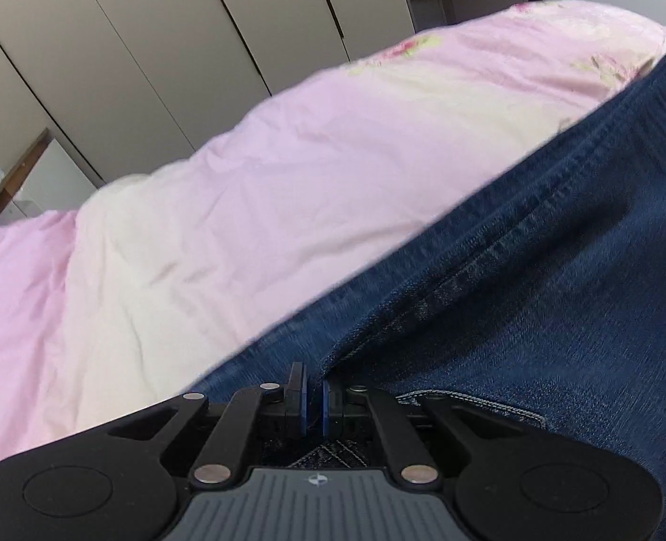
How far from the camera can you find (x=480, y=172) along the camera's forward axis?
0.250 meters

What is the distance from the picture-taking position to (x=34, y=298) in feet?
1.110

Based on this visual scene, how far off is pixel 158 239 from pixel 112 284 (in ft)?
0.241

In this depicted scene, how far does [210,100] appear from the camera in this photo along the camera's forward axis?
4.427 ft

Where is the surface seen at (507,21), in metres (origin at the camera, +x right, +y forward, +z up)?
(0.289, 0.417, 0.416)

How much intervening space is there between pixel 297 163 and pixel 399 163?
10.2 centimetres

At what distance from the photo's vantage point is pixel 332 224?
26.6 centimetres

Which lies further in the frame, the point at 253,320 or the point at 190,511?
the point at 253,320

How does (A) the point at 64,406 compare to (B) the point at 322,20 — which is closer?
(A) the point at 64,406

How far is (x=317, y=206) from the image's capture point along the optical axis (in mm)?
284

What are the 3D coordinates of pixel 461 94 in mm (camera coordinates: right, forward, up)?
(138, 326, 190)

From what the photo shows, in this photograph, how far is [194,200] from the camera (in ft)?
1.139

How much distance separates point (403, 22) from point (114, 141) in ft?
4.803

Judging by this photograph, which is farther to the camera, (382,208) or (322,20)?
(322,20)

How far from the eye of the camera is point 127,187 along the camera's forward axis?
16.94 inches

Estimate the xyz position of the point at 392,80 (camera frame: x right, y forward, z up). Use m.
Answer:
(0.074, 0.383, 0.235)

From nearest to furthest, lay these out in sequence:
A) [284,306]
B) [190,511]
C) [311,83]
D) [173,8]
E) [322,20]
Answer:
[190,511] → [284,306] → [311,83] → [173,8] → [322,20]

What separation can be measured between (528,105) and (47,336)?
1.903ft

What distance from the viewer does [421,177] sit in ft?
0.876

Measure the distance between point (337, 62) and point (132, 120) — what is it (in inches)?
37.75

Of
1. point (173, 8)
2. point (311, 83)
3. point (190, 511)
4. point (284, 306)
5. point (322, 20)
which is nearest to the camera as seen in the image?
point (190, 511)

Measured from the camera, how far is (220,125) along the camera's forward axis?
56.98 inches

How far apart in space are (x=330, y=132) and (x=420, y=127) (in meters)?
0.096
